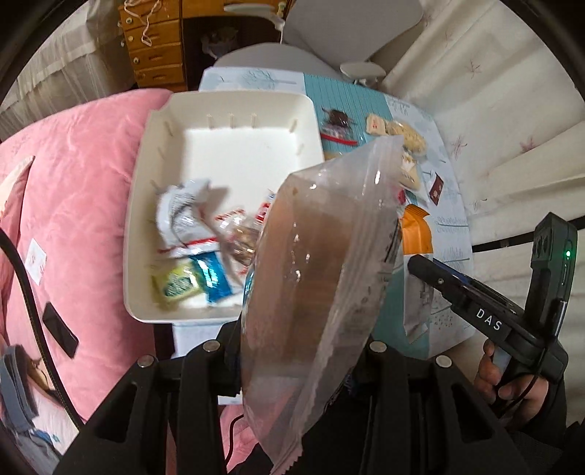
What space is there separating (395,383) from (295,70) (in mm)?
918

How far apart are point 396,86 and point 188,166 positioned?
0.706 m

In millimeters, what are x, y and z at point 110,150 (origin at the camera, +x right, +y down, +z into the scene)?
(-453, -243, 388)

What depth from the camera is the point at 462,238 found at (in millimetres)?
433

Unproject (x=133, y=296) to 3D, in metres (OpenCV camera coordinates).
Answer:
(-0.174, 0.054, 0.200)

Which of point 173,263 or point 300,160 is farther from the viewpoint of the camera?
point 300,160

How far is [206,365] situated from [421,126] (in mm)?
685

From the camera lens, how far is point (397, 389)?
52mm

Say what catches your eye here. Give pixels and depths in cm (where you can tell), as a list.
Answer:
- wooden dresser [154, 48]
- white bin [226, 106]: 29.3 cm
- pink blanket [72, 175]
- bar [417, 234]: 18.8 cm

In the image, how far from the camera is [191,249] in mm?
271

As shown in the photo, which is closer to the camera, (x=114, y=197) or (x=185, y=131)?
(x=185, y=131)

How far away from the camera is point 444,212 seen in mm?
430

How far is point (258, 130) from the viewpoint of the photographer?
352 millimetres

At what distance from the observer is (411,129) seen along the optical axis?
0.399m

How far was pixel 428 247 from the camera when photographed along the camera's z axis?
188mm

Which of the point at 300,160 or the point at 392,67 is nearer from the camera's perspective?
the point at 300,160

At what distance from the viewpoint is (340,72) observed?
2.250 feet

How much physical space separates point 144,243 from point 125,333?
295 mm
